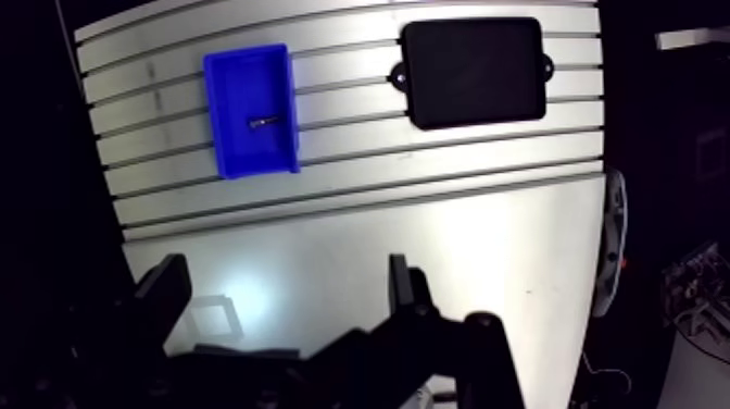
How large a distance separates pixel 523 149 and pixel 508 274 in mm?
207

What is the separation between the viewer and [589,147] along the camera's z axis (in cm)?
59.4

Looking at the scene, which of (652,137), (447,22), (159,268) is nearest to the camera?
(159,268)

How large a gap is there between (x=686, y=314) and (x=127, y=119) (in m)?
2.480

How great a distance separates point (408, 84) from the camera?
0.536m

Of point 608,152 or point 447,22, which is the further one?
point 608,152

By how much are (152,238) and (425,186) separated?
1.401ft

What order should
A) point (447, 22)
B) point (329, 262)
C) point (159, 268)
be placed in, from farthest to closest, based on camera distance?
point (329, 262) > point (447, 22) > point (159, 268)

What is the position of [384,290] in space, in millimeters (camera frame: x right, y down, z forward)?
(36, 117, 645)

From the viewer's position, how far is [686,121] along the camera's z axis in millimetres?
1596

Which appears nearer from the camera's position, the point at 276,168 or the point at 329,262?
the point at 276,168

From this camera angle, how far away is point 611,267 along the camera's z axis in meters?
0.649

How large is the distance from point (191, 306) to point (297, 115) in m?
0.353

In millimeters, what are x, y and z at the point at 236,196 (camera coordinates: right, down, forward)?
(-181, -28, 587)

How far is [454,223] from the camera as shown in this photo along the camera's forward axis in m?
0.615

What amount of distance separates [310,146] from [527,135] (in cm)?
32.2

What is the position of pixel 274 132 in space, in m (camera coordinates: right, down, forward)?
(-0.118, -0.115, 0.556)

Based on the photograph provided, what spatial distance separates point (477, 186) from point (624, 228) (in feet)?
0.952

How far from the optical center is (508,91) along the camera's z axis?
55.1cm

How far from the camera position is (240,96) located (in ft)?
1.753

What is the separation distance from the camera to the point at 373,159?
1.912 feet

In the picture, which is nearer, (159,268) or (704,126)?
(159,268)

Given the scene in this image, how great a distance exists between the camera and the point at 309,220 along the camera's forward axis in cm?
59.7
